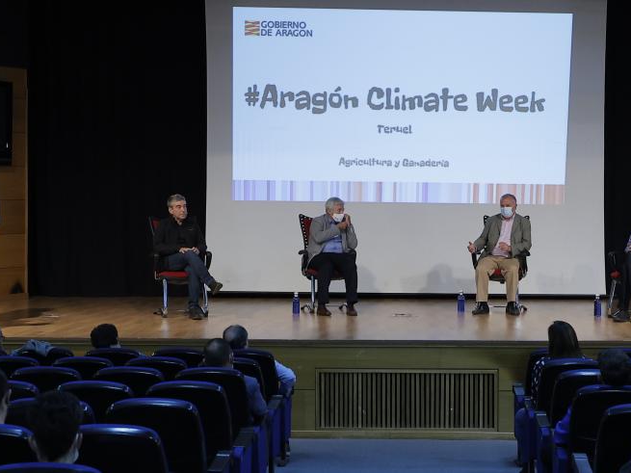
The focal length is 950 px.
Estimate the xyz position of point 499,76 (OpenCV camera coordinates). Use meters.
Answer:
(1.80, -1.57, 9.22)

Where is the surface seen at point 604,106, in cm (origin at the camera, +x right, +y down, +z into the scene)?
(295, -133, 954)

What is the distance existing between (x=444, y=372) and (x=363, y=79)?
12.5 feet

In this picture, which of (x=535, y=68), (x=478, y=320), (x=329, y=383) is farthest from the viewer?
(x=535, y=68)

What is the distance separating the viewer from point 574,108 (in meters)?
9.35

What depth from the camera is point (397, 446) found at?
5.96 metres

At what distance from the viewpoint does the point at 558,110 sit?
9.20 metres

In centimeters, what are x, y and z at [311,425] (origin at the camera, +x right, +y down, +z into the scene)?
(-2, 126, 635)

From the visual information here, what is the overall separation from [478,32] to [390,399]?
4.40 meters

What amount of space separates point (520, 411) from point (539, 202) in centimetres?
471

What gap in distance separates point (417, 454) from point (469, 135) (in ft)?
14.2

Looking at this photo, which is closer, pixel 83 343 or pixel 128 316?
pixel 83 343

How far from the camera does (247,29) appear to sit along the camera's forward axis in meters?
9.41

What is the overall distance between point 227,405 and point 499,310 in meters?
5.12

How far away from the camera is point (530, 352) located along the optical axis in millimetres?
6346

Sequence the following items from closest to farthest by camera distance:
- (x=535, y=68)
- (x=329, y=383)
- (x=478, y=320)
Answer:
(x=329, y=383)
(x=478, y=320)
(x=535, y=68)

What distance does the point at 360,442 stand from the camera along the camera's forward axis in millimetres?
6119

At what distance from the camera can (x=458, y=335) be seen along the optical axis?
6676mm

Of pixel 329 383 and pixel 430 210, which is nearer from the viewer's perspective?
pixel 329 383

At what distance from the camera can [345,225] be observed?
8.16 metres

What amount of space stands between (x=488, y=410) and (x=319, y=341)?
1234mm

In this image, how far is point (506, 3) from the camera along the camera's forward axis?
30.4ft
